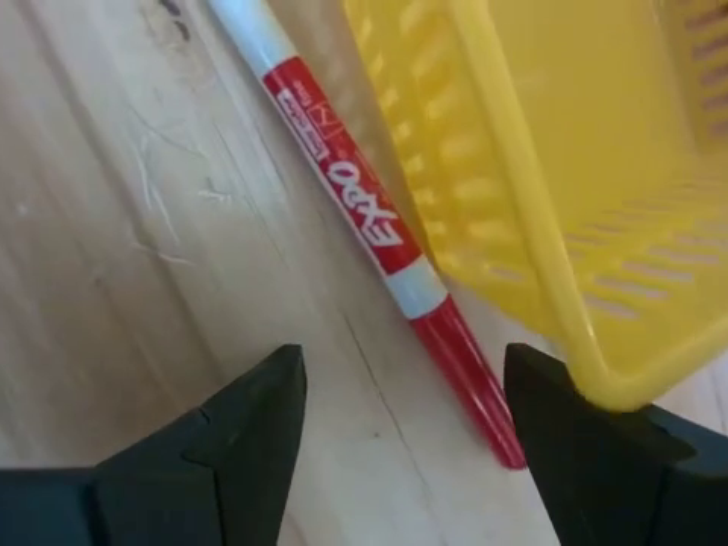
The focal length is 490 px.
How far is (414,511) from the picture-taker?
0.115 meters

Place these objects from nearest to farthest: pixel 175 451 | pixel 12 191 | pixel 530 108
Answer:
1. pixel 175 451
2. pixel 12 191
3. pixel 530 108

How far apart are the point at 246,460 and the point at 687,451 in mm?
58

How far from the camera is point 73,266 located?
0.285 ft

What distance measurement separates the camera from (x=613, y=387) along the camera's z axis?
0.062 m

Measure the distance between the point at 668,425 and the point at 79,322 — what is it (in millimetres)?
96

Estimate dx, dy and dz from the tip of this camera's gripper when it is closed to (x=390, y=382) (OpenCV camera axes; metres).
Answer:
(-0.003, 0.006, 0.002)

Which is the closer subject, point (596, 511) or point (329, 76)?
point (596, 511)

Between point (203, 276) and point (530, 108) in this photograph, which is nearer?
point (203, 276)

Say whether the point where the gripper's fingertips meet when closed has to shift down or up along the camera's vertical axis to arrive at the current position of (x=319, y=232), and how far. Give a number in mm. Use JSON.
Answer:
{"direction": "up", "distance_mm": 27}

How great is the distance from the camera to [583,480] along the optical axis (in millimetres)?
76

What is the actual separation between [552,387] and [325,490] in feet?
0.178

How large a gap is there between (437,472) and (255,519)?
0.184 feet

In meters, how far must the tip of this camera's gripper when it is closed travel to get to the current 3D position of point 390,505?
0.035

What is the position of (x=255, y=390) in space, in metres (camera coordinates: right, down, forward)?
(-0.018, 0.019, 0.081)

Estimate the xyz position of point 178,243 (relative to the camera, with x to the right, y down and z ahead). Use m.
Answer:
(-0.035, -0.006, 0.093)

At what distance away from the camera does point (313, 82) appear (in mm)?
94

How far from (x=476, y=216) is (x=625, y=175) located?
72 mm

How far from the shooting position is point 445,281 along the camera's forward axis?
0.113m

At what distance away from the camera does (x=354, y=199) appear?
97 millimetres

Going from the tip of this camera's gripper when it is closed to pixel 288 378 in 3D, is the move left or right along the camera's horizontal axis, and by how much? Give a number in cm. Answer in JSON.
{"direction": "left", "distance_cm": 2.2}

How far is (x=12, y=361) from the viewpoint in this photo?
0.276 feet

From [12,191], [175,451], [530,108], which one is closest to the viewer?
[175,451]

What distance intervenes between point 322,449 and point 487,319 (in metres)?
0.049

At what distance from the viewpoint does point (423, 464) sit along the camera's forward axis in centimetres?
11.5

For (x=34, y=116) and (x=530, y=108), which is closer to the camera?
(x=34, y=116)

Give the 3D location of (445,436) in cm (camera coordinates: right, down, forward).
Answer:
(1.9, 3.9, 11.7)
